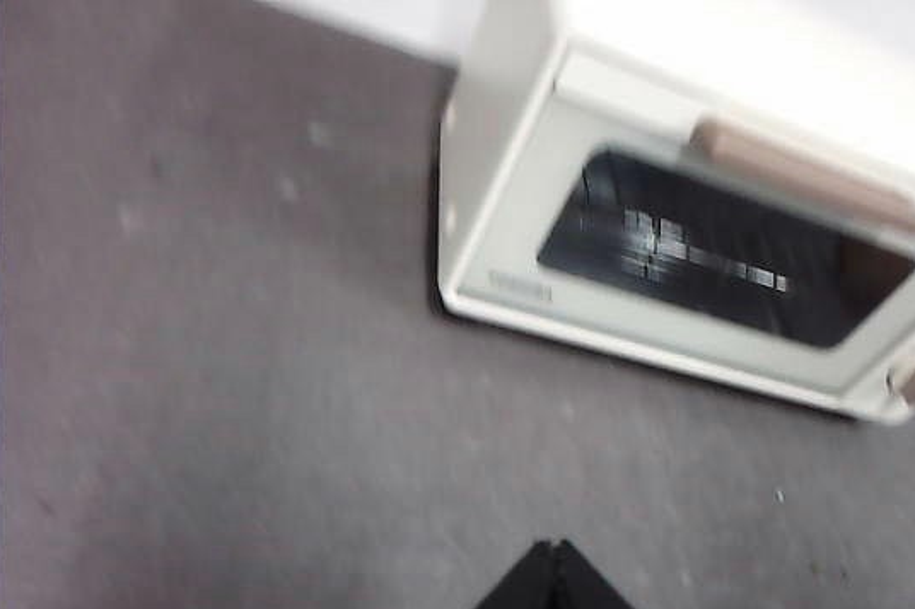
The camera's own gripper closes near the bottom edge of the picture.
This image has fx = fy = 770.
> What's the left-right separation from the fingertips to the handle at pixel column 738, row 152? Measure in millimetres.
About 86 millimetres right.
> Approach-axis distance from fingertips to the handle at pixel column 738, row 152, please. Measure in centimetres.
I'd say 28 centimetres.
